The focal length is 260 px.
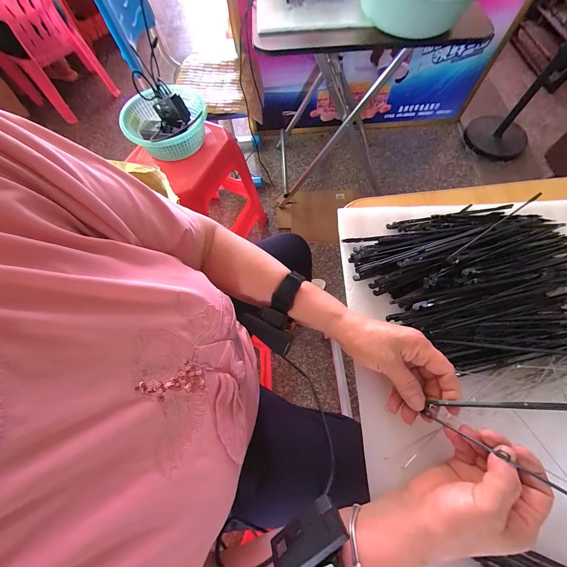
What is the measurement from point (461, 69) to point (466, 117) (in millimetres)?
336

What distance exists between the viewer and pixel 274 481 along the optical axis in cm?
38.5

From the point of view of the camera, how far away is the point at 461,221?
0.360m

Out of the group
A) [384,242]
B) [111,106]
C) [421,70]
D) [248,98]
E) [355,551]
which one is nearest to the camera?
[355,551]

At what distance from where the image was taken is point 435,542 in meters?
0.217

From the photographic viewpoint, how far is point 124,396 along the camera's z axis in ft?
0.578

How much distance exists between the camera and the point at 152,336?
19.9 cm

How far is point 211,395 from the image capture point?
0.749 ft

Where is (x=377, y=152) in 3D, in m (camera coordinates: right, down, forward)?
(0.504, -0.704, 1.386)

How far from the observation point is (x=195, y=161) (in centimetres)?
80.1

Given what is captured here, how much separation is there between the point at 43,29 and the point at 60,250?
2085mm

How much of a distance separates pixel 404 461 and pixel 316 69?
1.415 meters

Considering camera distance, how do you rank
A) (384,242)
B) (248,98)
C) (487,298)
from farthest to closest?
(248,98) > (384,242) > (487,298)

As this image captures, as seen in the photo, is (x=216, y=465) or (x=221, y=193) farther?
(x=221, y=193)

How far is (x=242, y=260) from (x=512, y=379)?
0.350m

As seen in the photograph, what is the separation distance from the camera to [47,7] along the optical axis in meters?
1.333

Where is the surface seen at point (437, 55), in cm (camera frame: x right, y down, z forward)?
(67.6, -100.1, 113.2)

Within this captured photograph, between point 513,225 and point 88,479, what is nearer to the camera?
point 88,479

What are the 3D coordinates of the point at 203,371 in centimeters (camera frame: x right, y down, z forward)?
(-7.0, 7.7, 22.5)

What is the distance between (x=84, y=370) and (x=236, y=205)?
124.7cm

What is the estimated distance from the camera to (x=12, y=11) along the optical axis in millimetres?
1246

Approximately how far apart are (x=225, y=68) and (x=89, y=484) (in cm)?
130.6

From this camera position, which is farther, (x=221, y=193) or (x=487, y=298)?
(x=221, y=193)
